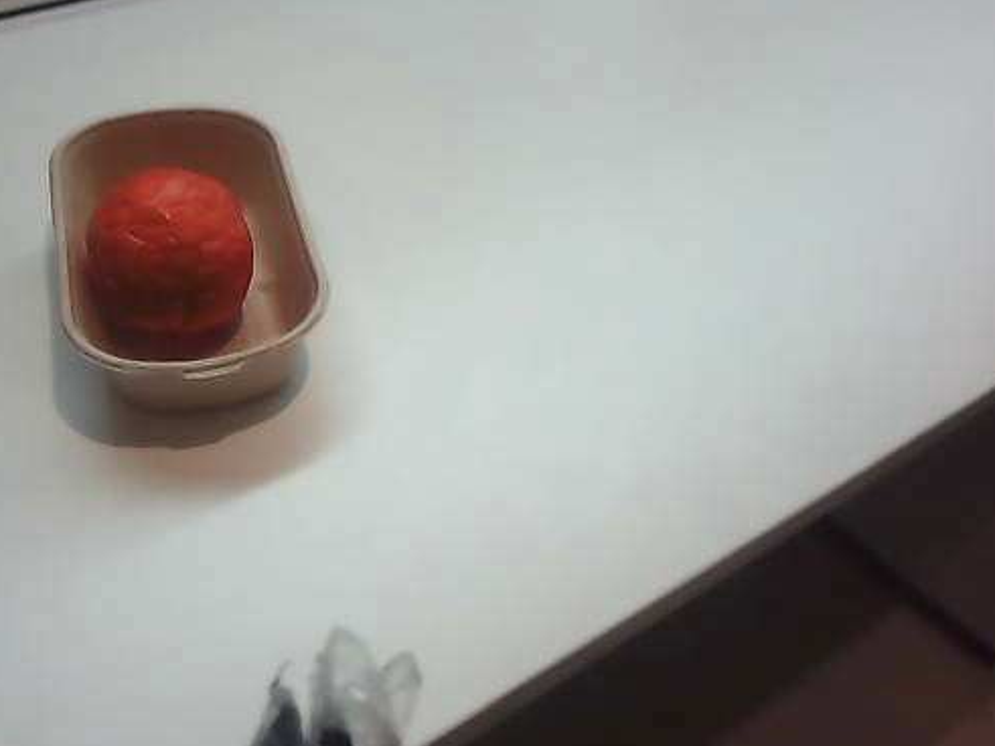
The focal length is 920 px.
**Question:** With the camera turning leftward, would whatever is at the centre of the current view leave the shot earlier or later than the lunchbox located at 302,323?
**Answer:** earlier

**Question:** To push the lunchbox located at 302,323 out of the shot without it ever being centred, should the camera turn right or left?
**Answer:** right

